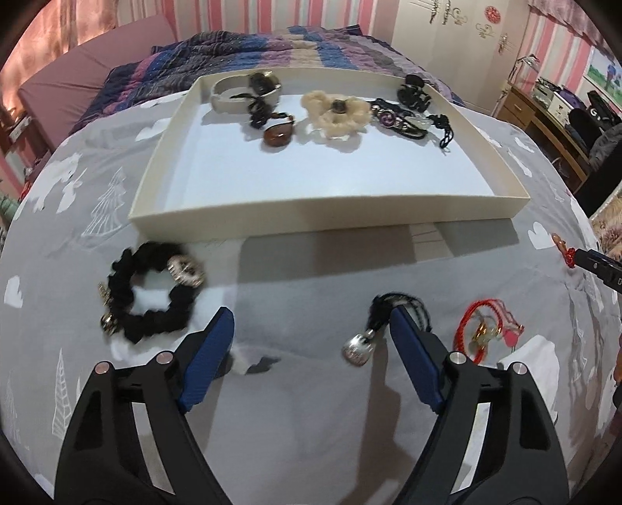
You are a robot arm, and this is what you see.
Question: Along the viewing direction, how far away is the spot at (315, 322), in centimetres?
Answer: I'd estimate 12.7cm.

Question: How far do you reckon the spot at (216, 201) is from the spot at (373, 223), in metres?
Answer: About 0.112m apart.

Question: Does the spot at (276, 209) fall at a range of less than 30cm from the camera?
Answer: Yes.

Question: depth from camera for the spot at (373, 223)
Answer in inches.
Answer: It's about 6.2in away.

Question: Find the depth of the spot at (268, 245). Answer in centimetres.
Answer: It's 14.9cm away.

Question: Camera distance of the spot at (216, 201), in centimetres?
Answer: Roughly 16.3cm.

